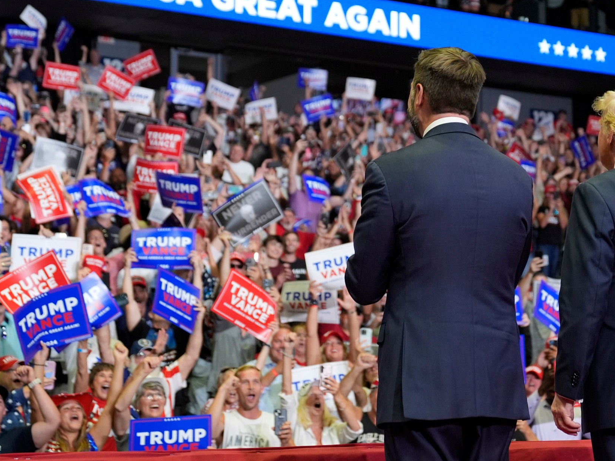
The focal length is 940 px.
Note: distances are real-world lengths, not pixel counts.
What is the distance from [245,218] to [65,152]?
1437 mm

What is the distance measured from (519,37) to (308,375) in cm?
646

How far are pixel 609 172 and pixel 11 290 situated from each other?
11.6 feet

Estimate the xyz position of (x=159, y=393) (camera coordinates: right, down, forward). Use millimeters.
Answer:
(-749, 823, 4789)

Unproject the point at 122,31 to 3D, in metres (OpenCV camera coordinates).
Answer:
(-2.11, -2.27, 10.75)

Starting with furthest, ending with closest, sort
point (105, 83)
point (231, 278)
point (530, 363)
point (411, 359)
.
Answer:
1. point (105, 83)
2. point (530, 363)
3. point (231, 278)
4. point (411, 359)

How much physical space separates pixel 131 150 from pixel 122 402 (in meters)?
3.21

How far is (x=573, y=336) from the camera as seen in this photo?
2140 millimetres

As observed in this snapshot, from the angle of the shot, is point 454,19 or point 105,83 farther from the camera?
point 454,19

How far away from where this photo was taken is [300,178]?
25.8 feet

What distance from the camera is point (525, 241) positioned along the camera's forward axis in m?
2.08

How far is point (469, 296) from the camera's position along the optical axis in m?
1.96

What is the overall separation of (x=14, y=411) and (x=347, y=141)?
5.06 metres

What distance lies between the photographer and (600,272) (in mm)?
2119

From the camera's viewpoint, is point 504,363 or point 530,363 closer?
point 504,363

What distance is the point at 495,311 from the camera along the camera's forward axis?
199 cm

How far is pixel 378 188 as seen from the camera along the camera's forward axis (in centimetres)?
199

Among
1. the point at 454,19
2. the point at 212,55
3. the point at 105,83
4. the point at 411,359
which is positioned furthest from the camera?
the point at 212,55

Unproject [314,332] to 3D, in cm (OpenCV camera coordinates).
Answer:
(4, 59, 541)

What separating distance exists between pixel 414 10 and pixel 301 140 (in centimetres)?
248

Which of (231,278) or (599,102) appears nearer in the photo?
(599,102)

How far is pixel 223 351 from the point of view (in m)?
5.76

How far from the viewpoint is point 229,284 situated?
5.22m
